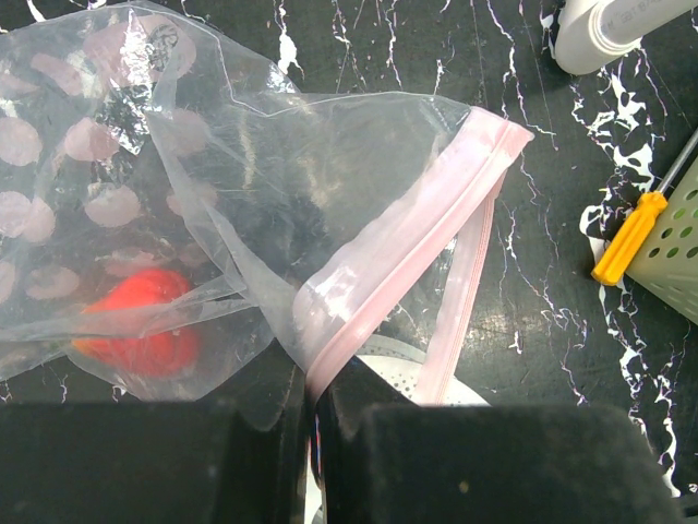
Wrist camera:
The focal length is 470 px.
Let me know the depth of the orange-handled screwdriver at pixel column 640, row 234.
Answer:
Estimated at 31.6 cm.
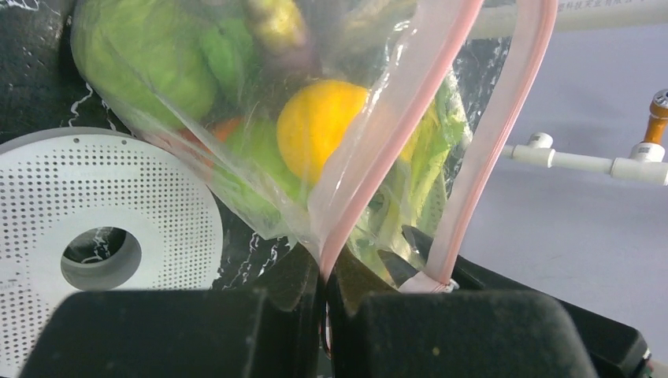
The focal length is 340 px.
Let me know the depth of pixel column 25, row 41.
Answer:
Estimated at 25.8 cm.
